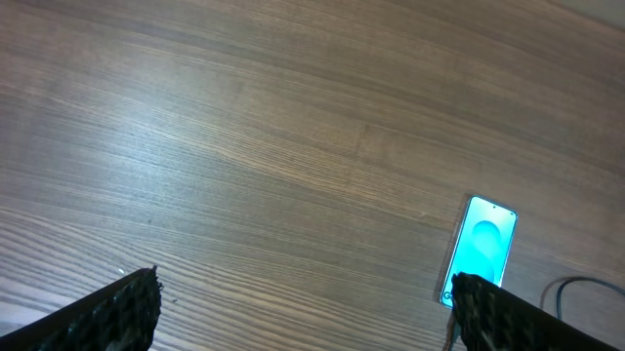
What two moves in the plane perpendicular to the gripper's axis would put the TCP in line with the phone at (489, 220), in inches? Right: 9.1 inches; down: 6.3 inches.
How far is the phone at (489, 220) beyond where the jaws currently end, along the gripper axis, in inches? 10.8 inches.
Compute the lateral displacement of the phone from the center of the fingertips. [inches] Right: 9.1 inches.
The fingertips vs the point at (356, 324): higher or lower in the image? Higher.
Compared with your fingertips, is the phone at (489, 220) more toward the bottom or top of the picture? Top.
